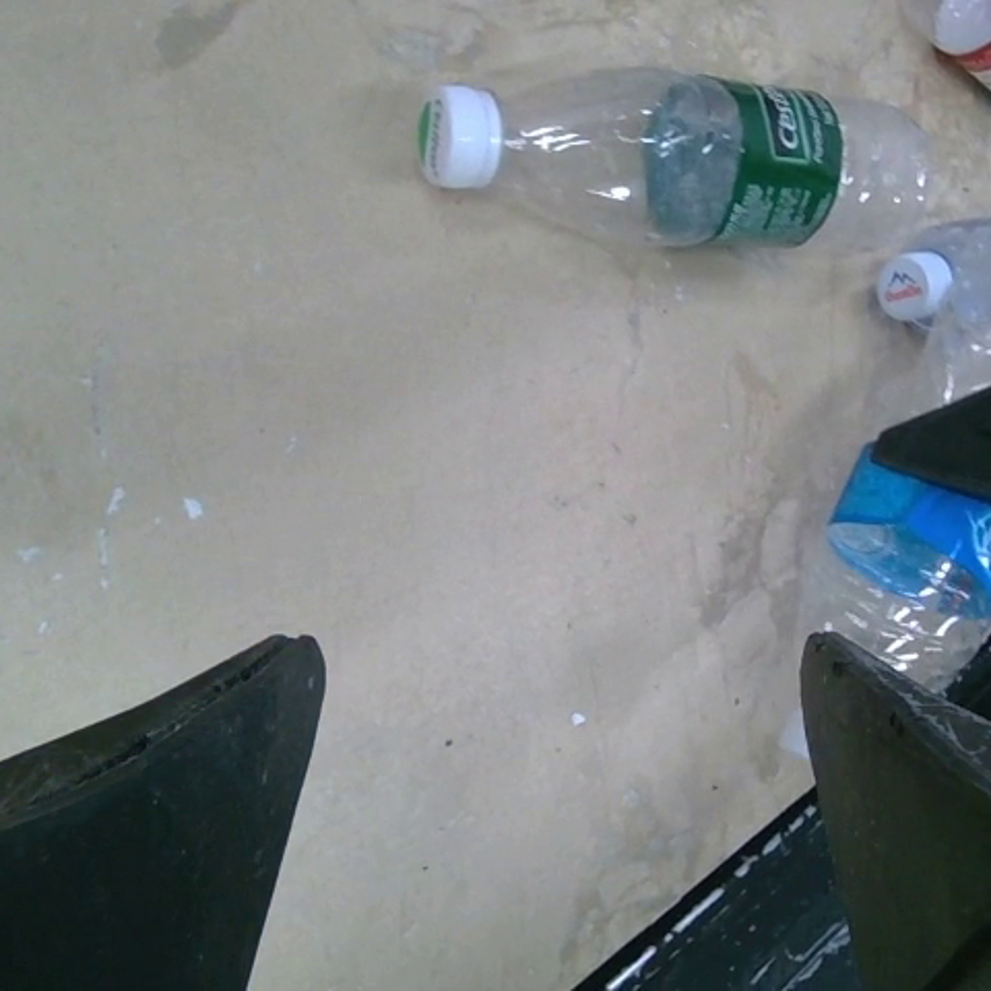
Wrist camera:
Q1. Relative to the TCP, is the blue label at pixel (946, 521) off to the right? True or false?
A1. True.

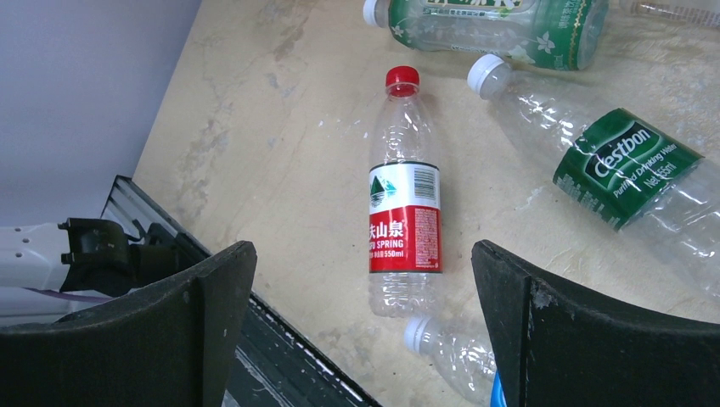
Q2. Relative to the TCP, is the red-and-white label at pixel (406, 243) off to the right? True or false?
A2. True.

